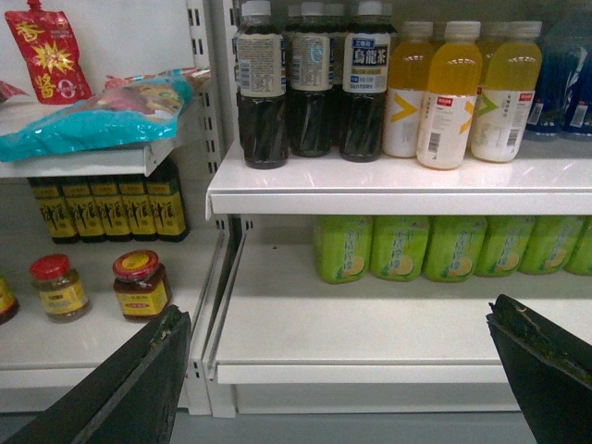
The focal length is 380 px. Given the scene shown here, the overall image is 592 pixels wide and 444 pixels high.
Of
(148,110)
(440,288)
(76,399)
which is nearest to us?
(76,399)

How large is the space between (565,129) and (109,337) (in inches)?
33.70

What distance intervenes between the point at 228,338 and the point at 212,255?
24.0 cm

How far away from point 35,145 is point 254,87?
260 millimetres

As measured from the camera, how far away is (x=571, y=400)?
2.93 inches

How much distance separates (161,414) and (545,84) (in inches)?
29.25

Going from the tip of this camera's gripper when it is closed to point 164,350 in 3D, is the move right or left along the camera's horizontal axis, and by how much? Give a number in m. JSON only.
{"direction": "left", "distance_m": 0.041}

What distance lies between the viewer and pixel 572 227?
0.673 metres

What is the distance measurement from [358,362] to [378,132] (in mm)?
346

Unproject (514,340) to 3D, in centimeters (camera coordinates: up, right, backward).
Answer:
(-2.7, 5.2, -9.0)

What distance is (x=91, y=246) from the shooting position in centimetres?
82.9

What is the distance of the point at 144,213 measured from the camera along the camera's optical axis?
0.810 m

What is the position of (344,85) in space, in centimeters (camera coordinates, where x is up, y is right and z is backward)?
(20.0, 5.8, -52.1)

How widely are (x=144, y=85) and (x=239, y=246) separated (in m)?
0.388

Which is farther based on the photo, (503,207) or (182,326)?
(503,207)

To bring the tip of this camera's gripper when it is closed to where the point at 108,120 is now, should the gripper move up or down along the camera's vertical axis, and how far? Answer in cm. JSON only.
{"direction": "up", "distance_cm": 14.5}

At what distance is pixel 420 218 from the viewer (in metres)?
0.645

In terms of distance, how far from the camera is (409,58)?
19.94 inches

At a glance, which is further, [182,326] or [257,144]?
[257,144]

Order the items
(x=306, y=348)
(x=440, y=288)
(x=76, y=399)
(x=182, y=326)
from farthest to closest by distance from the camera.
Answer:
(x=440, y=288) > (x=306, y=348) > (x=182, y=326) > (x=76, y=399)

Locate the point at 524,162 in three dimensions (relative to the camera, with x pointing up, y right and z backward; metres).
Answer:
(0.100, 0.333, -0.557)

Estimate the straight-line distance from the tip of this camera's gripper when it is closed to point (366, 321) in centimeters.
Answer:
55.7

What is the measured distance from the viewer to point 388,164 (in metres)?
0.550

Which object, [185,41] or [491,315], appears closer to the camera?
[491,315]

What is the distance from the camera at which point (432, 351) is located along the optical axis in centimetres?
57.8

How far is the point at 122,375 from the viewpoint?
2.86 inches

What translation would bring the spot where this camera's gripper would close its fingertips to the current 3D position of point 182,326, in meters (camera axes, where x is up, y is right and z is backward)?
(-0.004, -0.041, -0.001)
